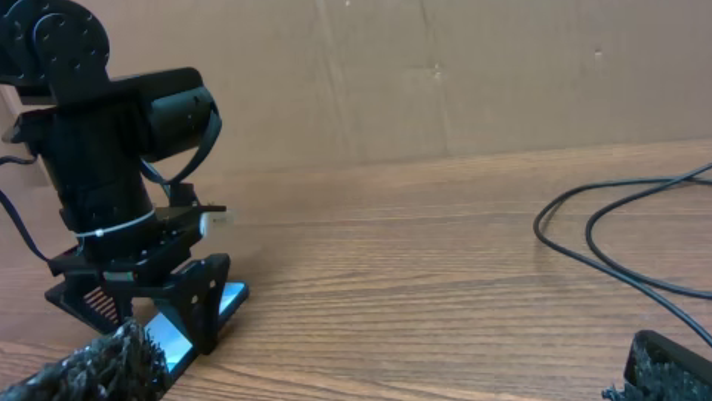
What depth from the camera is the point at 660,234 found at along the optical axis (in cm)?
39.2

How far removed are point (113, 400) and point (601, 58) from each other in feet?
1.887

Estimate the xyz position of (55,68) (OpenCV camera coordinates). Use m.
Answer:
(-0.189, -0.084, 0.314)

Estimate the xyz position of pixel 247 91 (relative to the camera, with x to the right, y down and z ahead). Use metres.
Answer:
(-0.159, -0.164, 0.724)

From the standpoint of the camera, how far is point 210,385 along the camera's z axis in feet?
1.246

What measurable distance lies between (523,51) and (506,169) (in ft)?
0.469

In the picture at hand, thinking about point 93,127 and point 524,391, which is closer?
point 524,391

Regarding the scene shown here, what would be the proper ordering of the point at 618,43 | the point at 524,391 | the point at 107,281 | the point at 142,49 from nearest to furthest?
the point at 524,391, the point at 107,281, the point at 618,43, the point at 142,49

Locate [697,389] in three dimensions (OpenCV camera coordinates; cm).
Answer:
(5.2, 2.9, 7.0)

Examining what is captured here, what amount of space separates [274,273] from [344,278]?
3.21 inches

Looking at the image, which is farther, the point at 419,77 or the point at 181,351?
the point at 419,77

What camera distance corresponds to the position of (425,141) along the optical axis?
652 mm

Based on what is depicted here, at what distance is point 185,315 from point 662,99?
0.535 meters

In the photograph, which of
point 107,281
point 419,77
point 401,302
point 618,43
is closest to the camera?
point 107,281

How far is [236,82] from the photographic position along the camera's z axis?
725 mm

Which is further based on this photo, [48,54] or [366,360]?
[366,360]

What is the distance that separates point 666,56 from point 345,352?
0.460 meters

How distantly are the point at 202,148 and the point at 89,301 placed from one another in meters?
0.152

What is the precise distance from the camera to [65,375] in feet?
0.246

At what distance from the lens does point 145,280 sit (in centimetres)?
35.8

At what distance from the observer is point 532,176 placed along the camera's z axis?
0.537m

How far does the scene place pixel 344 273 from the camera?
0.467 meters

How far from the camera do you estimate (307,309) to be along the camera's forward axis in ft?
1.414
